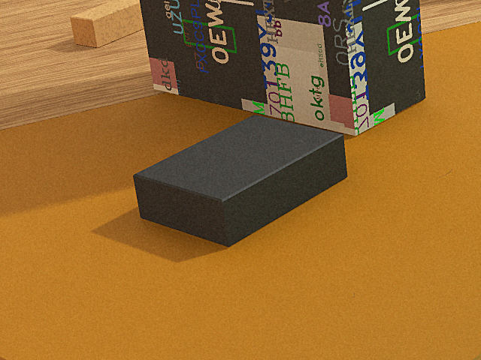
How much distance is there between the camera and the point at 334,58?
2.000ft

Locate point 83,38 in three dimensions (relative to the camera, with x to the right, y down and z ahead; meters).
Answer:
(-0.113, -0.102, 0.837)

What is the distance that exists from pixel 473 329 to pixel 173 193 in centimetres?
16.2

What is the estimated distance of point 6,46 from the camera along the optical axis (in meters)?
0.87

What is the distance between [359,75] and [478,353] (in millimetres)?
226

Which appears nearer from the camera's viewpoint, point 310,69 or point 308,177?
point 308,177

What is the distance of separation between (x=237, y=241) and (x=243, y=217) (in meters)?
0.01

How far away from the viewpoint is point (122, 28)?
2.768 ft

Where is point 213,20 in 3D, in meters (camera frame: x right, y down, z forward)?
(-0.015, -0.091, 0.666)

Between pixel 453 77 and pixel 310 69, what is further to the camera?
pixel 453 77

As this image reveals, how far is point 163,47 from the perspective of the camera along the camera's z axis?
0.71 meters

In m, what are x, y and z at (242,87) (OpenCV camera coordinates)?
(0.001, -0.053, 0.671)

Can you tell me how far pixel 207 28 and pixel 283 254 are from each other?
207mm

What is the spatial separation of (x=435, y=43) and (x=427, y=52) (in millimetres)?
18

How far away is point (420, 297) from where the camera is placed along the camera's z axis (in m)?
0.46

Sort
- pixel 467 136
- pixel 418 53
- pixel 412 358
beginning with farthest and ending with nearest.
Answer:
pixel 418 53, pixel 467 136, pixel 412 358

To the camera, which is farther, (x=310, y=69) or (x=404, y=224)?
(x=310, y=69)

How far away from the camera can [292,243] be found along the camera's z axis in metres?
0.52

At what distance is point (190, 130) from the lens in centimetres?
66.1

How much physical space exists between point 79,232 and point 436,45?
0.977ft

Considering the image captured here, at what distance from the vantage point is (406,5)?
62.8 cm

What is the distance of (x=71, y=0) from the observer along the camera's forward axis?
0.97 m

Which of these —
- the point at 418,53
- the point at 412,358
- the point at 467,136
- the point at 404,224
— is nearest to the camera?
the point at 412,358
